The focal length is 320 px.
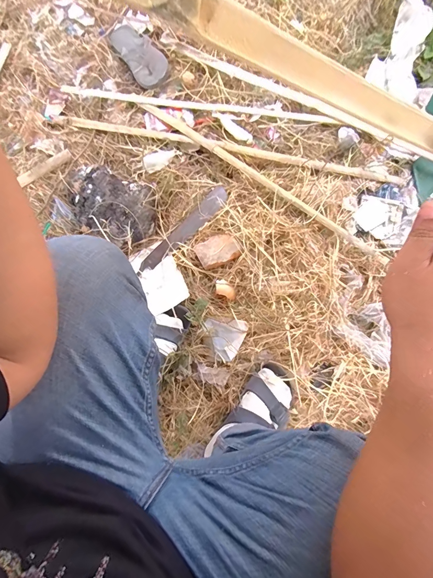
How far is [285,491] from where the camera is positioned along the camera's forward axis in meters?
0.33

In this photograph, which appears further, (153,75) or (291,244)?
(153,75)

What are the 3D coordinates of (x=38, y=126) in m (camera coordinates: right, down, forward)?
(-0.495, -0.450, 0.890)

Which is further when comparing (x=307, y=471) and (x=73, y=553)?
(x=307, y=471)

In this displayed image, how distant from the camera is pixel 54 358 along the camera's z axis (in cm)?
33.0

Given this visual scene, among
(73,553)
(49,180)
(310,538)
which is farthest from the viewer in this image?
(49,180)

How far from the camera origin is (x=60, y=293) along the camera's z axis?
0.33 m

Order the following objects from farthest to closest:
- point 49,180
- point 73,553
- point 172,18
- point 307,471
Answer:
point 49,180
point 307,471
point 73,553
point 172,18

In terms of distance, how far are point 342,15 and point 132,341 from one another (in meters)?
1.10

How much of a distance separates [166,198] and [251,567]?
705 mm

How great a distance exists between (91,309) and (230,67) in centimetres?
91.0

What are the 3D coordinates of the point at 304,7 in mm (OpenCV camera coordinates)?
(259, -831, 945)

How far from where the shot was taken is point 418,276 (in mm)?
273

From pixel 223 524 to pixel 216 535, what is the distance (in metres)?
0.01

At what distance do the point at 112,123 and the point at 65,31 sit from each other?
1.172 feet

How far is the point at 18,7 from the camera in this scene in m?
0.99

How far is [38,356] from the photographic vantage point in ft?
0.93

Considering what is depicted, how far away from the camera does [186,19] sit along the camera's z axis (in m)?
0.18

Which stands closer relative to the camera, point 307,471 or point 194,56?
point 307,471

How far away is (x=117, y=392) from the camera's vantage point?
1.179 feet

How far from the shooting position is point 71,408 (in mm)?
337

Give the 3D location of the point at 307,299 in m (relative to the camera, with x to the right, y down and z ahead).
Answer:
(0.207, 0.024, 0.729)

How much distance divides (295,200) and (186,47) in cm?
59.2
